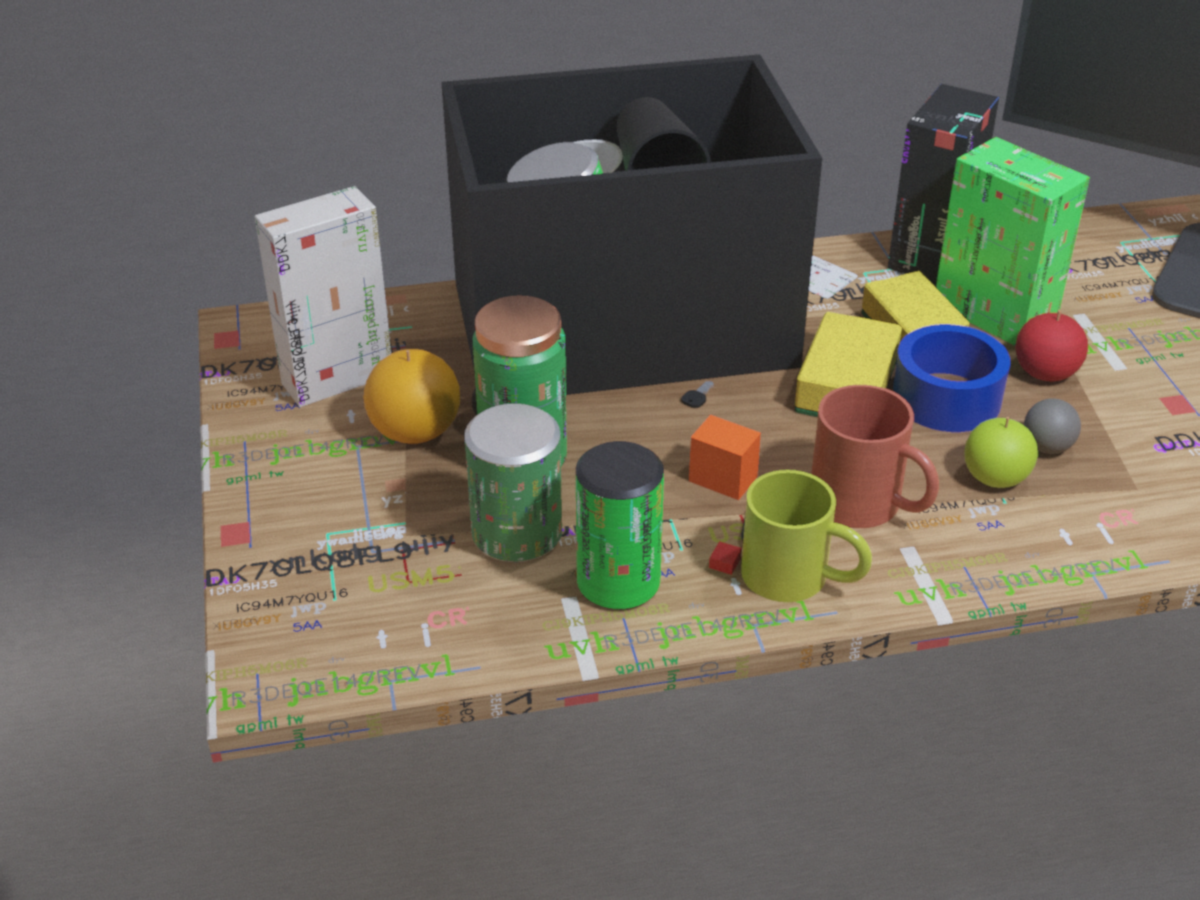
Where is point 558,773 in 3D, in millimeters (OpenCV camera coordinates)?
(-56, 438, 2138)

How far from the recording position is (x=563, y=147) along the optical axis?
1391mm

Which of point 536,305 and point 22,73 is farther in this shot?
point 22,73

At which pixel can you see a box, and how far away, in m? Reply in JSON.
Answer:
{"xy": [933, 173], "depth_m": 1.511}

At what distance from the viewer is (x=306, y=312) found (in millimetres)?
1370

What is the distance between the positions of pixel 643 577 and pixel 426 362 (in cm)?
28.8

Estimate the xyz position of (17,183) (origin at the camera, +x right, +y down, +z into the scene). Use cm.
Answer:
(-123.7, -56.6, 335.3)

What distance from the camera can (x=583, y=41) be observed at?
3880mm

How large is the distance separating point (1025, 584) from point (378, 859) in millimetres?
1084

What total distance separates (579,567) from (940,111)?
0.610 meters

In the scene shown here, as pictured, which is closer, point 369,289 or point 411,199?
point 369,289

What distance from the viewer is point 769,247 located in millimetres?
1377

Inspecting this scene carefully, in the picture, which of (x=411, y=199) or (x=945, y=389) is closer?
(x=945, y=389)

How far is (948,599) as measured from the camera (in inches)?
48.67

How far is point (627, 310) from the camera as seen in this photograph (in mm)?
1391

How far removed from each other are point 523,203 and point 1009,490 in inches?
18.68

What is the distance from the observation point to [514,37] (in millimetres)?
3898

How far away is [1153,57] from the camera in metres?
1.489

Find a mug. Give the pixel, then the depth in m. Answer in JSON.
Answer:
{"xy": [794, 550], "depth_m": 1.198}
